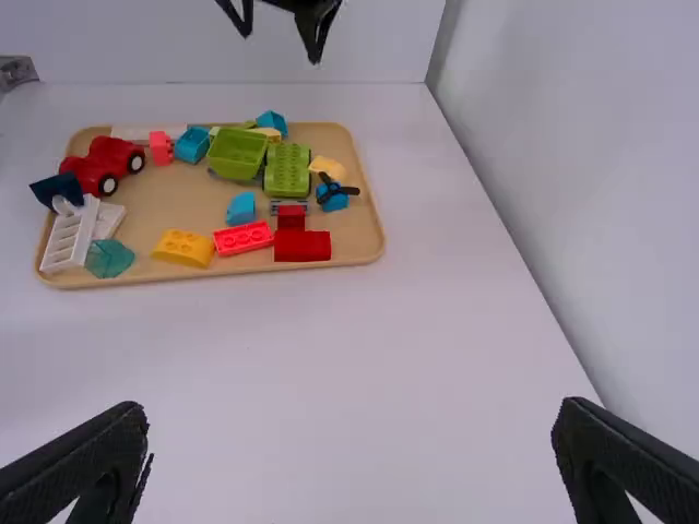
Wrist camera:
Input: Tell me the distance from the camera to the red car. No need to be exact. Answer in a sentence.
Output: From the viewpoint of this photo, the red car is 51 centimetres away.
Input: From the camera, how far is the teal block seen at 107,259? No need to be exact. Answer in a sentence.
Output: The distance between the camera and the teal block seen at 107,259 comes out to 45 centimetres.
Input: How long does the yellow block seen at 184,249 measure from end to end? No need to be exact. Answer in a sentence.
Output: The overall length of the yellow block seen at 184,249 works out to 6 centimetres.
